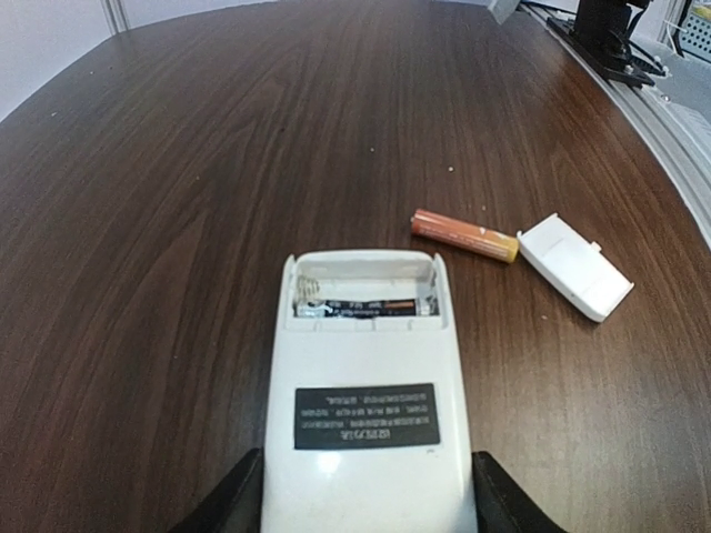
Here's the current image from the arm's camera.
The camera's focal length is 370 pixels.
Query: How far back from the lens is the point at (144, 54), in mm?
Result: 346mm
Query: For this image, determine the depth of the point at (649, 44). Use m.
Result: 0.392m
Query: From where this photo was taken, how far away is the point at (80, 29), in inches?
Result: 16.1in
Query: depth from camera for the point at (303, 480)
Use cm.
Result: 7.8cm
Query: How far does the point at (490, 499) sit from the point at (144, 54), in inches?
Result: 20.3in
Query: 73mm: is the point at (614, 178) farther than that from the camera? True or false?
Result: True
